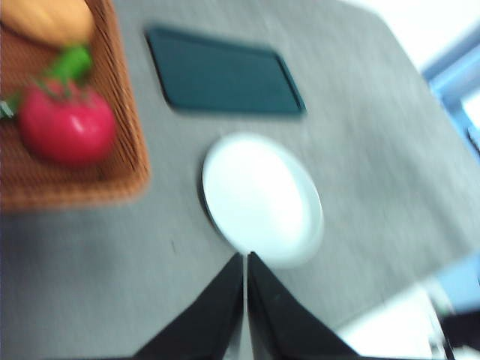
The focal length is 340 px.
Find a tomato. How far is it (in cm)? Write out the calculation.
Position in the image: (65, 120)
Edges: (54, 161), (79, 88)
Span in the image = sqrt((79 - 54)^2 + (161 - 88)^2) = 77 px
True span: about 7.0 cm
Distance from the camera = focal length * true span / span in the image = 340 * 7.0 / 77 = 30.9 cm
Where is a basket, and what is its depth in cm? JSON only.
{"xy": [34, 183], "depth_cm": 32.2}
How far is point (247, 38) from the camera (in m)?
0.638
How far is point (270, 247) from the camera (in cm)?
43.4
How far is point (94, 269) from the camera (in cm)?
32.1
